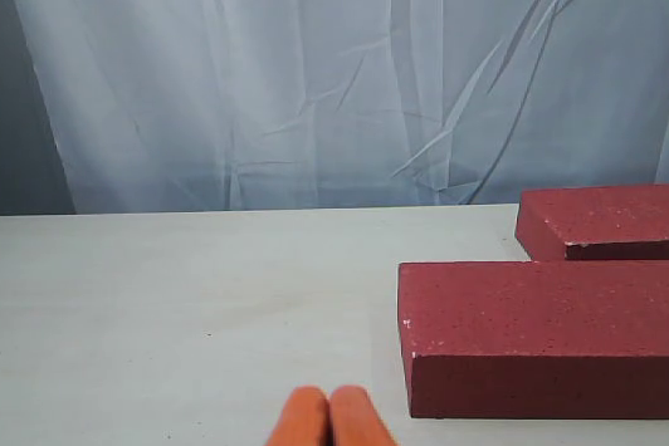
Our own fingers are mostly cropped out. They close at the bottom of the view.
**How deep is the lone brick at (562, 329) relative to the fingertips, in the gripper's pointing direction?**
251 mm

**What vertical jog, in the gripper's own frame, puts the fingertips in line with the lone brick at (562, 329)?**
down: 99 mm

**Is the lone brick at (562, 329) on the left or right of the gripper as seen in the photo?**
right

